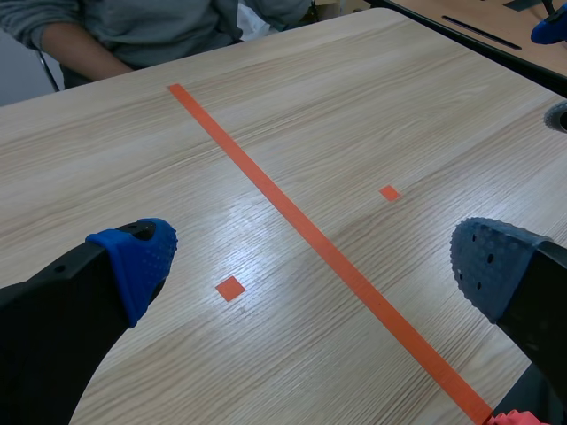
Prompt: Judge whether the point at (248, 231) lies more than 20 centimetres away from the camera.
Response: yes

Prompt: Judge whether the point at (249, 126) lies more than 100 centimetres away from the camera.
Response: no

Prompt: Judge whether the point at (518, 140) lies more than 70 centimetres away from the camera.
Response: no

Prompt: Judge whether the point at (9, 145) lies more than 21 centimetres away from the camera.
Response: yes

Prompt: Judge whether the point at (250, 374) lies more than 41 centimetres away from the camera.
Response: no

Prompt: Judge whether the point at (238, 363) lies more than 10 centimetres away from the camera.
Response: yes

